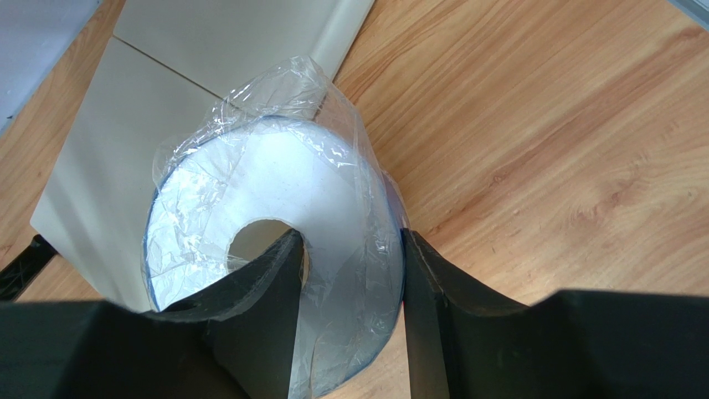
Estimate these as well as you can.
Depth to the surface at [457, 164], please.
That's 26.4 cm.
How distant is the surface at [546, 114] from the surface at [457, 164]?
That's roughly 6.8 cm.
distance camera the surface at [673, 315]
It's 3.3 cm away.
